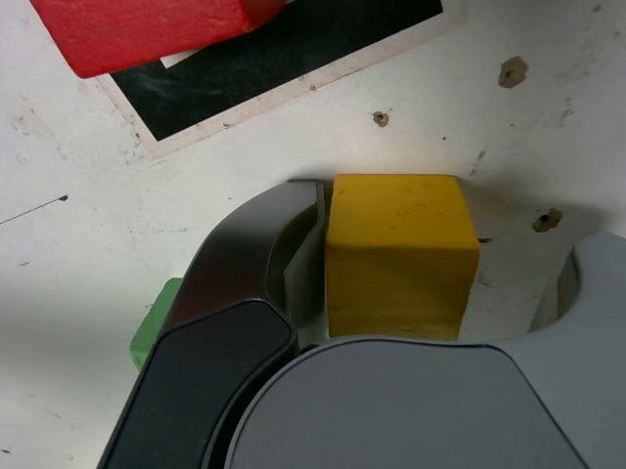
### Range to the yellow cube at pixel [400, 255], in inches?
3.9 inches.

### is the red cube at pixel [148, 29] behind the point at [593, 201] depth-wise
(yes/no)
No.

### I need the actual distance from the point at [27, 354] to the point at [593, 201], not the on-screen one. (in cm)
29.5 centimeters.

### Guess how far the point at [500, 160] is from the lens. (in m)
0.123 meters.

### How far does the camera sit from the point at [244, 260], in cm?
8.6 centimeters.

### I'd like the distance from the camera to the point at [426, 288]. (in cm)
10.2 centimeters.

